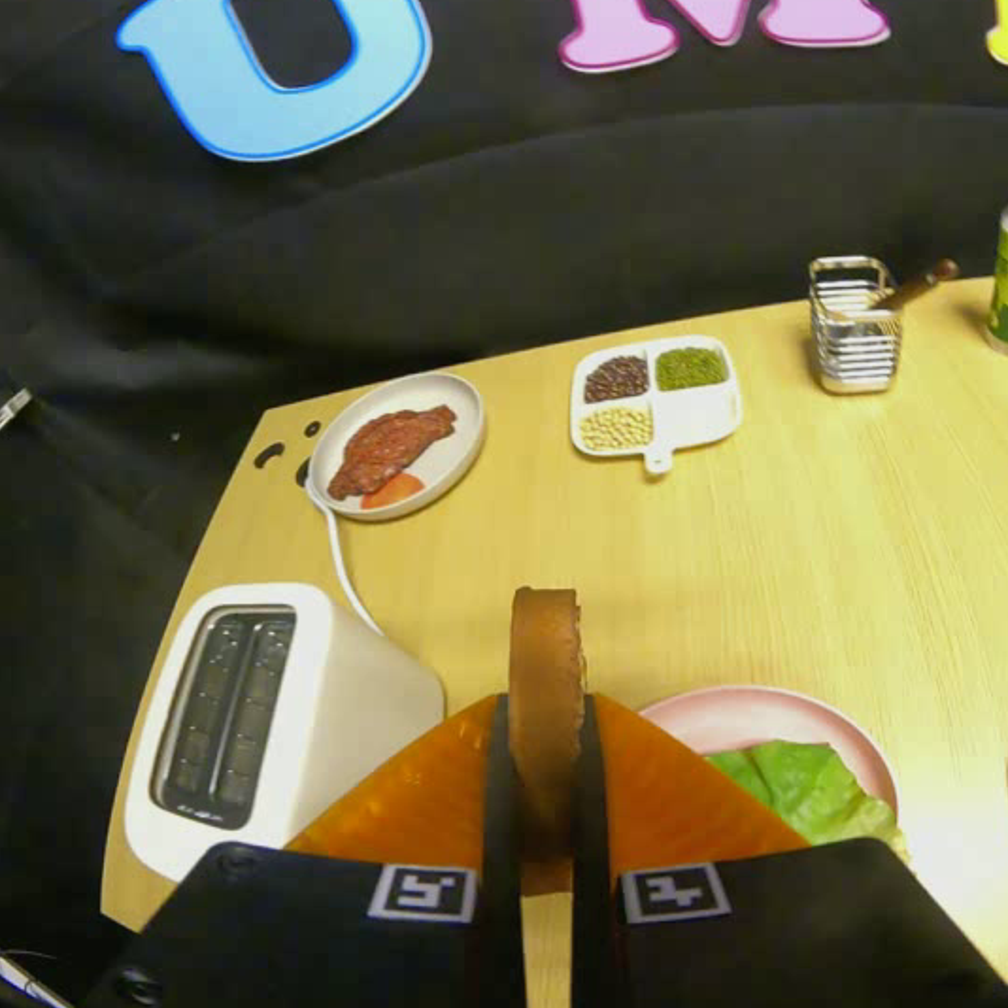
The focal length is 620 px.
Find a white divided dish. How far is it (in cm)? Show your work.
Location: (655, 399)
Opposite edges: (570, 424), (740, 390)
Apparent span = √((740 − 570)² + (424 − 390)²) = 173 px
Real span ≈ 16.3 cm
Distance from the camera = focal length × real span / apparent span = 620 × 16.3 / 173 = 58.4 cm
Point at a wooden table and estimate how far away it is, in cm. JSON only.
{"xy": [937, 535], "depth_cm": 39.5}
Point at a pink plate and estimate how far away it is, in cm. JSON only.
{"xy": [739, 710], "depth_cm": 33.7}
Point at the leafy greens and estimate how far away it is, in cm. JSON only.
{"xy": [812, 789], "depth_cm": 27.2}
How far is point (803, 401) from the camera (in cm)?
53.2
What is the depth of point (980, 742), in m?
0.280
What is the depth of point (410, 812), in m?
0.089
